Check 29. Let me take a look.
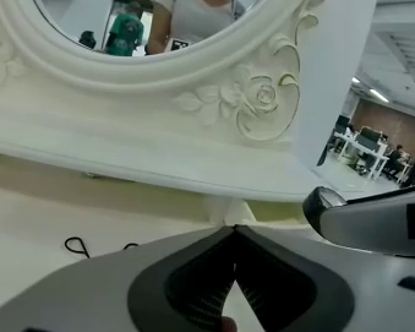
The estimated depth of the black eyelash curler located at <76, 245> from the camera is 18.5 centimeters.
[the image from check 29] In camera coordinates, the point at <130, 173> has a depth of 18.4 centimeters.
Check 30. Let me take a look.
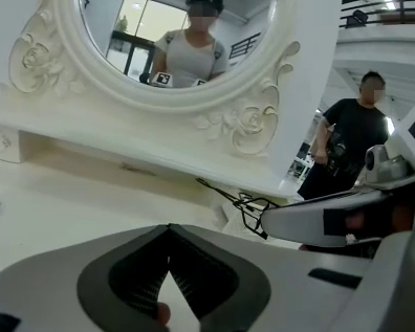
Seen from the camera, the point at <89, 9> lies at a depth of 17.5 centimeters.
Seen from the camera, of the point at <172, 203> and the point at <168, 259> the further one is the point at <172, 203>.
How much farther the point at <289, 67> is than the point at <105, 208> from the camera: 12.7 centimeters.
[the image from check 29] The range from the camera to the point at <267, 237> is 9.7 centimeters.
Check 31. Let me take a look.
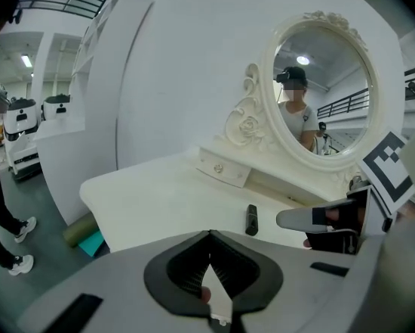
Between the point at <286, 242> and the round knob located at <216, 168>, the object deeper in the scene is the round knob located at <216, 168>.
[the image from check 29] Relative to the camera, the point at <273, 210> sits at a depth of 29.5 centimeters.
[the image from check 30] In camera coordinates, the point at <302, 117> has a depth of 46.9 centimeters.
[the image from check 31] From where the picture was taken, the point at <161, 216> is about 17.6 centimeters away.
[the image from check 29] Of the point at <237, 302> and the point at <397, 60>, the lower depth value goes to the point at <237, 302>.
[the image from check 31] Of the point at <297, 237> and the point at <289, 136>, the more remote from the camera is the point at <289, 136>.
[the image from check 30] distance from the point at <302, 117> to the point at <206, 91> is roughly 34.4 centimeters
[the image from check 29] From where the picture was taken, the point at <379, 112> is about 294.4 centimeters away.
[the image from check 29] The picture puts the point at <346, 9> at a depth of 23.9 centimeters.
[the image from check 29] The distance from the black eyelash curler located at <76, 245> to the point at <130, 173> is 10.7 centimeters.
